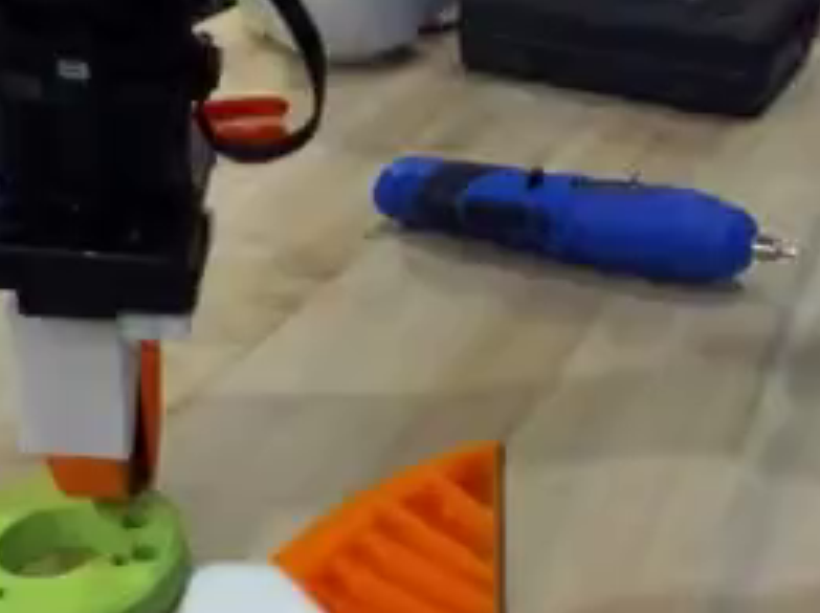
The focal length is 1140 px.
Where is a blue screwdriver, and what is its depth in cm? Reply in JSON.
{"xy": [636, 227], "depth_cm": 57.3}
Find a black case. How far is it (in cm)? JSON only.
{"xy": [692, 45], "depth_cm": 76.4}
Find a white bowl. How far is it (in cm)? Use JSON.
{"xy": [372, 7], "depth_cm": 81.4}
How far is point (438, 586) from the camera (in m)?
0.162
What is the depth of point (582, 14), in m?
0.789
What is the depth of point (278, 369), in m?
0.525
